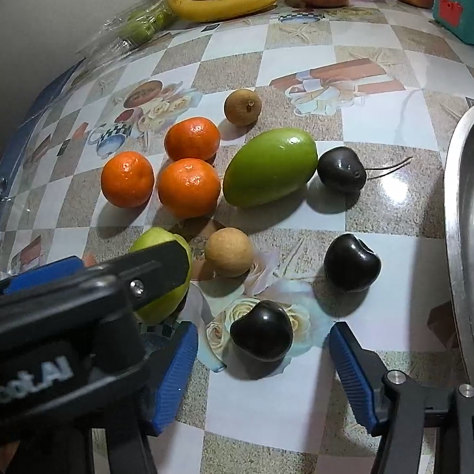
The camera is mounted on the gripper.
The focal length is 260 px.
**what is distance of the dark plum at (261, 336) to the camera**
11.4 cm

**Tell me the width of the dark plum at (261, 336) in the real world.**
2.7 cm

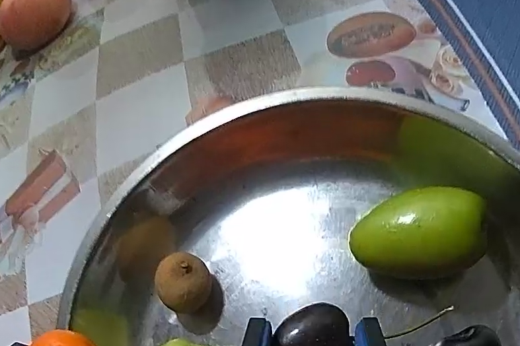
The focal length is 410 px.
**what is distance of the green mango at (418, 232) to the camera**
14.6 cm

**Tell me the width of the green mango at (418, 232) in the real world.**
3.6 cm

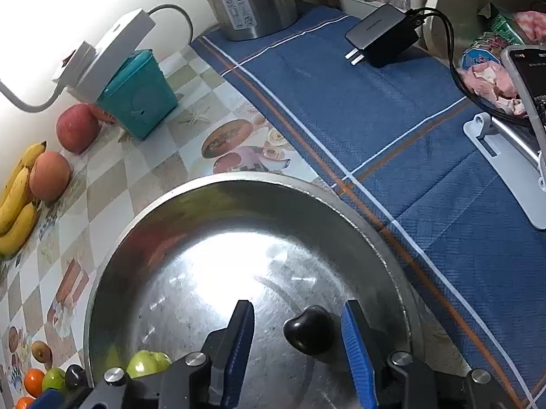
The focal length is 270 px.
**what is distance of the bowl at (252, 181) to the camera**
17.5 cm

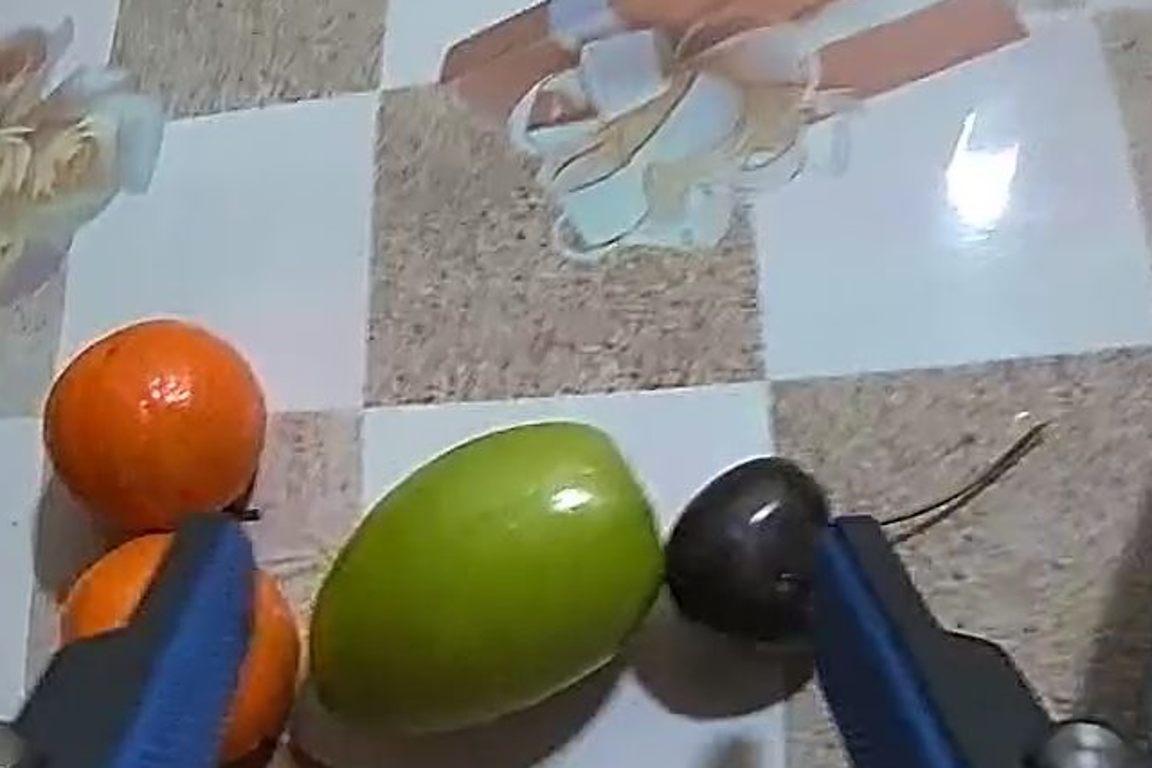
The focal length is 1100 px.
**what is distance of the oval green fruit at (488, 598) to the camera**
13.6 cm

